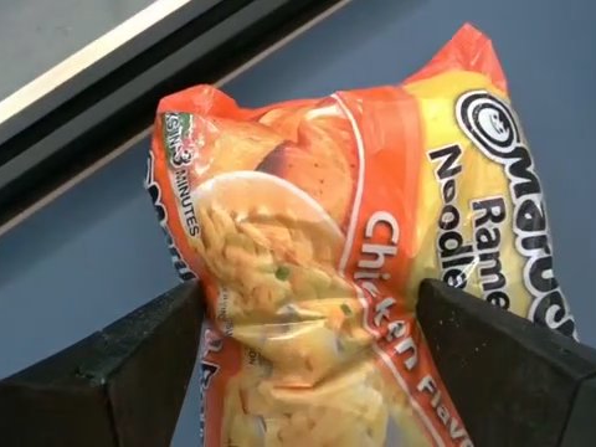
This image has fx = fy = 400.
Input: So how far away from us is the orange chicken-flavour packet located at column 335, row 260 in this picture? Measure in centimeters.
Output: Approximately 9.9 cm
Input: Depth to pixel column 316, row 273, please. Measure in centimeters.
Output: Approximately 9.6 cm
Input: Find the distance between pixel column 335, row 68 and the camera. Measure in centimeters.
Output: Approximately 14.9 cm
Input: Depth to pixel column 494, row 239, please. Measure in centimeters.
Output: Approximately 10.8 cm
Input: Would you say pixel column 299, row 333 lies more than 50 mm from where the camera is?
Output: Yes
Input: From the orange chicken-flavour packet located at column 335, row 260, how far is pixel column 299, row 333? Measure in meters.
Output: Approximately 0.020 m
